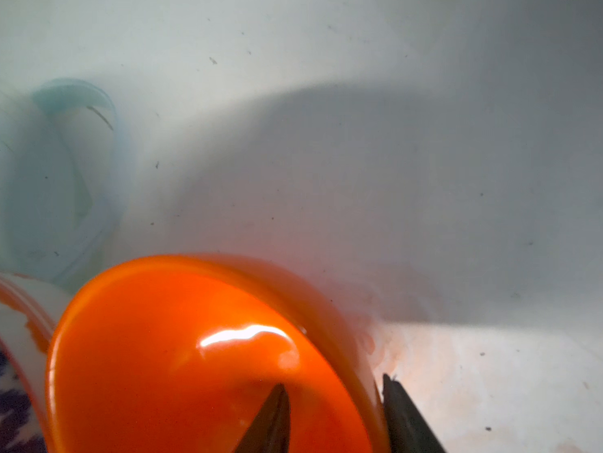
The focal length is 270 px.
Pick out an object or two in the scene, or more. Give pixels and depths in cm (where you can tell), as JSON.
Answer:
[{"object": "desk", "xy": [357, 112], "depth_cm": 10.8}, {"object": "orange bowl", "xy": [171, 364]}]

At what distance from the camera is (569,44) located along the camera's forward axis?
0.083 metres

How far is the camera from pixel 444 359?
0.353ft

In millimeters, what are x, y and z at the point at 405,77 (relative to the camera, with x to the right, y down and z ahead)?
(39, -52, 101)

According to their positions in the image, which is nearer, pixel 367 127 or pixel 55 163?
pixel 367 127

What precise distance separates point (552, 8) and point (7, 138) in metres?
0.264

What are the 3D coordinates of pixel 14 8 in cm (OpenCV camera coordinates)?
(-14.5, -10.3, 16.0)

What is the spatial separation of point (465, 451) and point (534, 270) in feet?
0.260

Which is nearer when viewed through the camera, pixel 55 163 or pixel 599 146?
pixel 599 146

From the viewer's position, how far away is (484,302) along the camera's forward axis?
0.100 meters

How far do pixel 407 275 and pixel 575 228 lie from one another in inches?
2.36

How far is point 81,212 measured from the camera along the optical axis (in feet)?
0.535

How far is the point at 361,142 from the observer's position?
10.9 centimetres

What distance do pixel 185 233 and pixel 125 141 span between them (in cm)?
5.3

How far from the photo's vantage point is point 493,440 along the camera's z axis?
0.344ft

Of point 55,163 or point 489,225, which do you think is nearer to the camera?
point 489,225

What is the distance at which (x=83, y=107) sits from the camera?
0.153 m

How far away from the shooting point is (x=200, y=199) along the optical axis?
13.6cm
